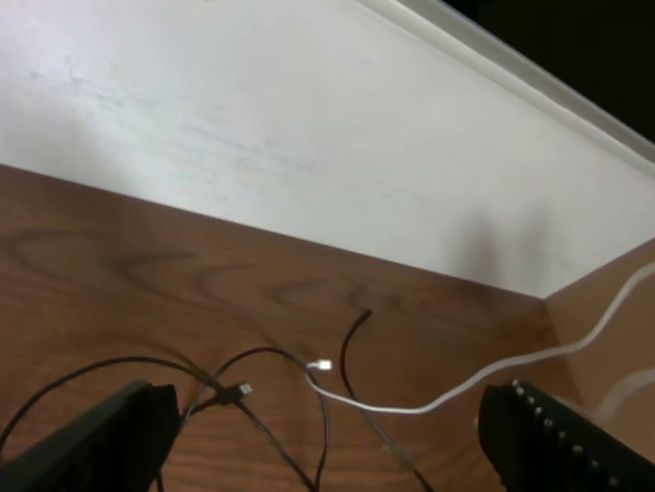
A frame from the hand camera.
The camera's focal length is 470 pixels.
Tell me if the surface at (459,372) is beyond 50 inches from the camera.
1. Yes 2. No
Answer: 2.
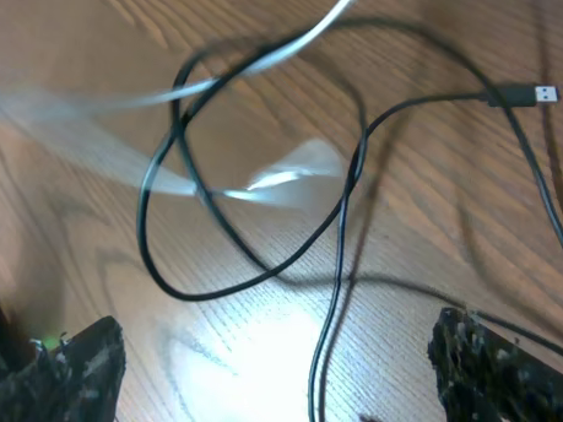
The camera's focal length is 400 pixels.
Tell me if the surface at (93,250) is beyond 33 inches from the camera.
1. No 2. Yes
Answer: 1.
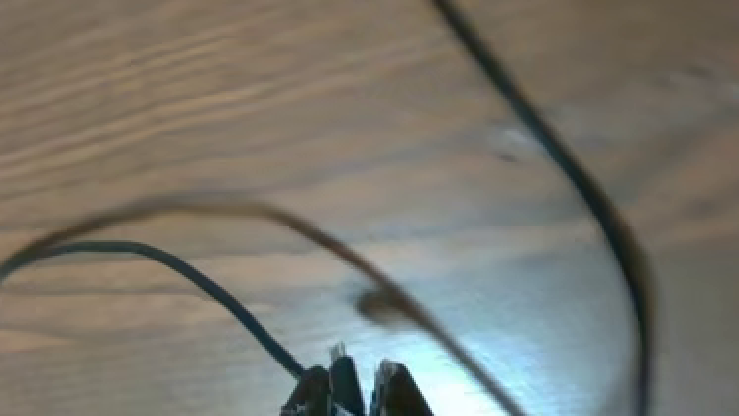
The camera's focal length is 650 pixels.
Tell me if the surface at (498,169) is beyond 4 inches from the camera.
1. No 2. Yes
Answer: 2.
